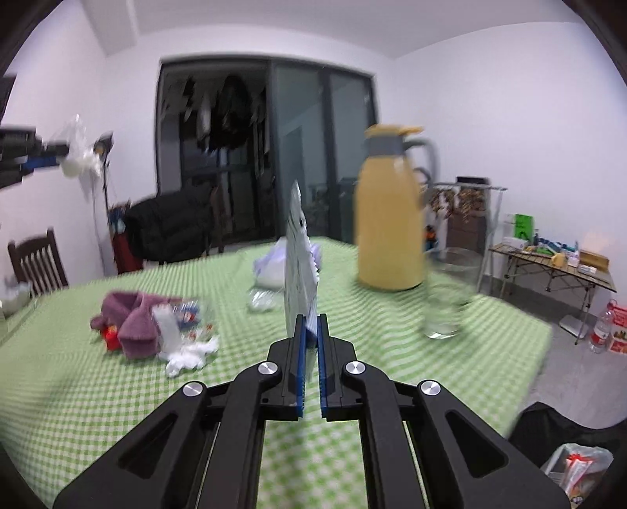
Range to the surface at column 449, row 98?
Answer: 179.4 cm
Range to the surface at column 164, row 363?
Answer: 25.7 cm
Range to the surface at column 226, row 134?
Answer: 298.8 cm
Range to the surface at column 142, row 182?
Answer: 148.2 cm
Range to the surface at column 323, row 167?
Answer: 229.4 cm
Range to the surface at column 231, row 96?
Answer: 213.4 cm
